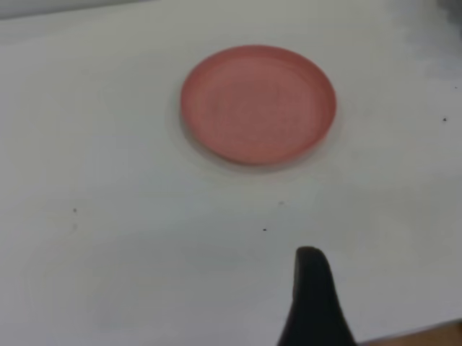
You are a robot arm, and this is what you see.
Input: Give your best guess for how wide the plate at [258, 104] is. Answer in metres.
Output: Approximately 0.196 m.
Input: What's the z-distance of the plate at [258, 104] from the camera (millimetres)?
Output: Approximately 575 mm.
